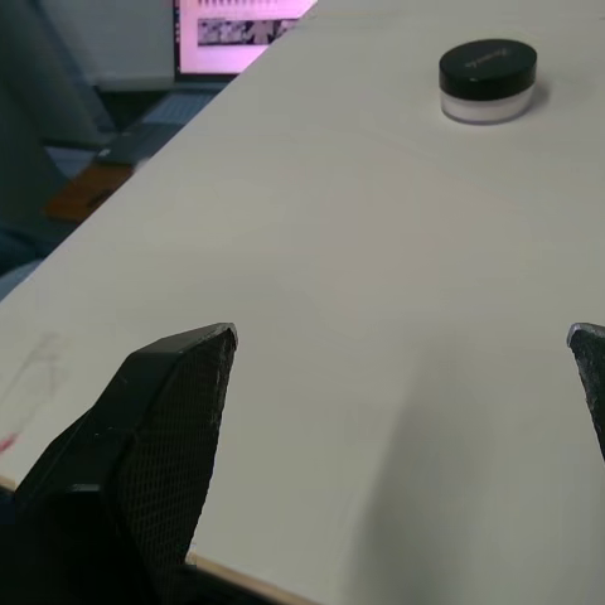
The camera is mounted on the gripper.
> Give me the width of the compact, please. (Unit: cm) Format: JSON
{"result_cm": 5.1}
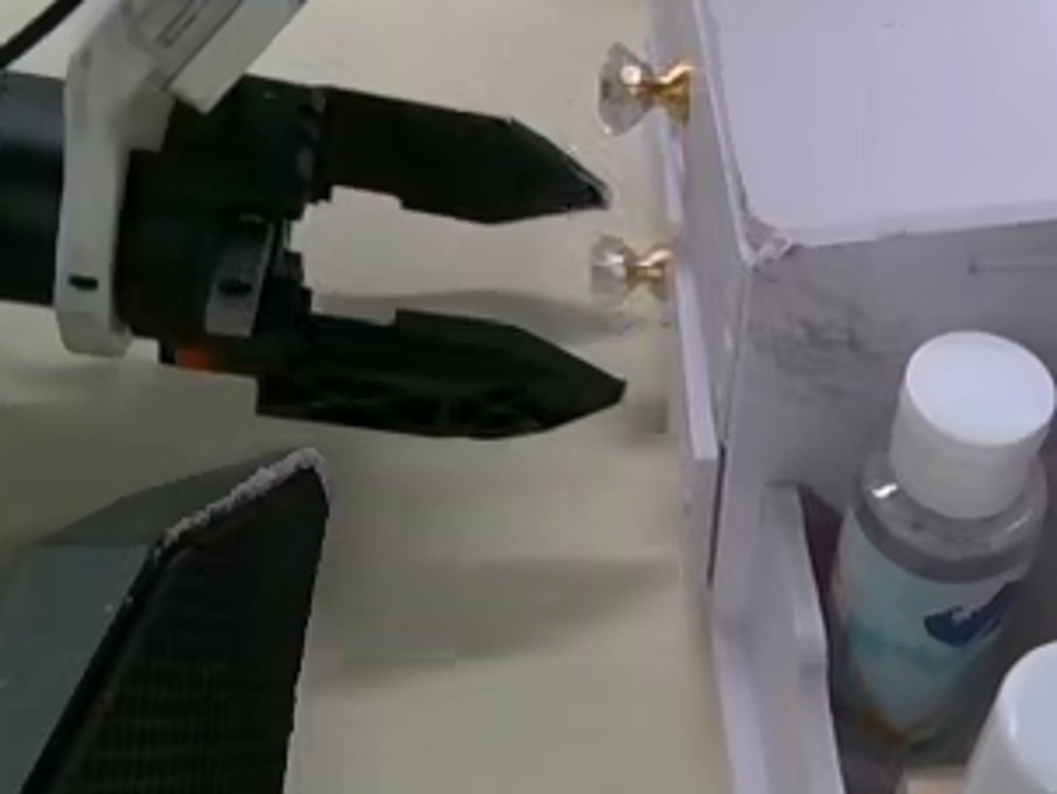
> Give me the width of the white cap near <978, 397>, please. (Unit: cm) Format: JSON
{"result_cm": 2.1}
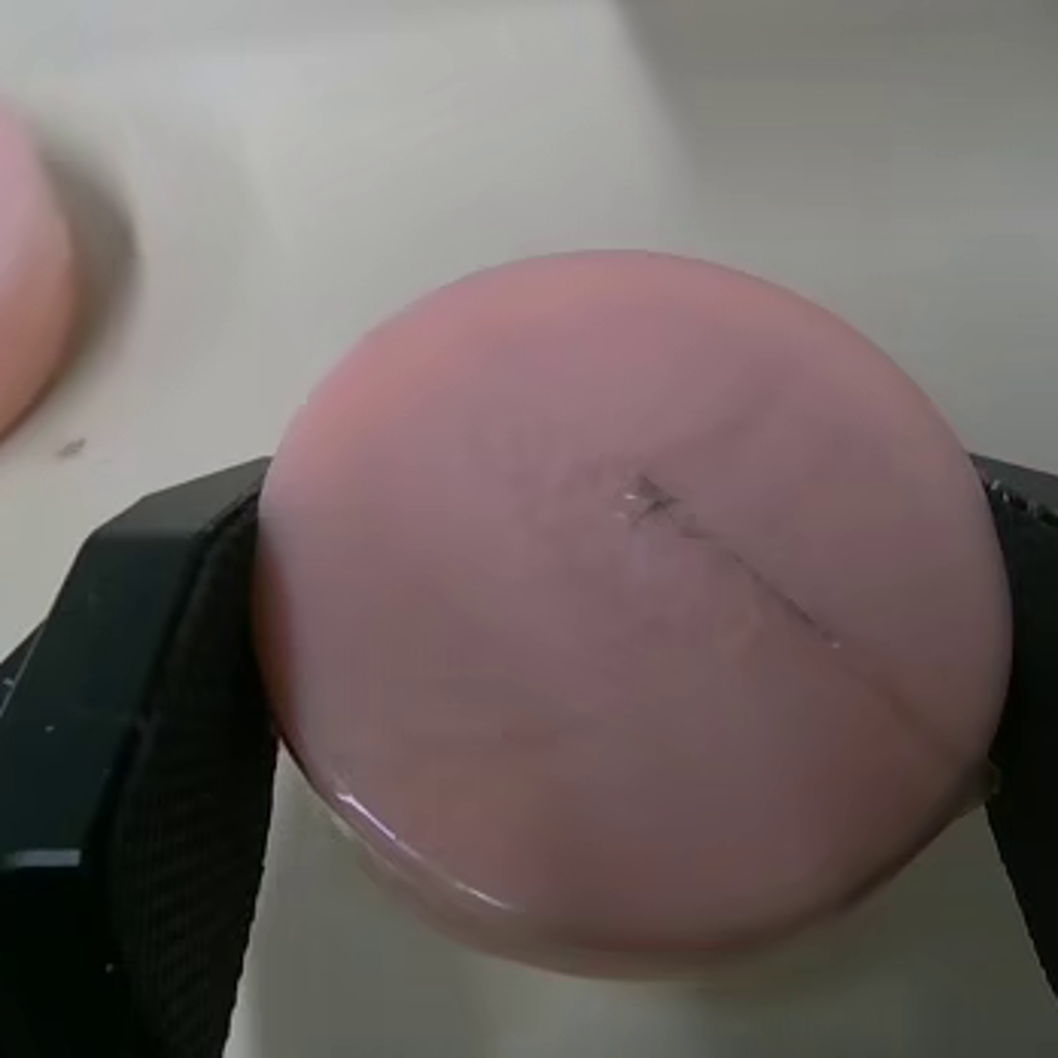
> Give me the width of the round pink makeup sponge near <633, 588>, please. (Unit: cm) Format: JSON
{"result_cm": 5.1}
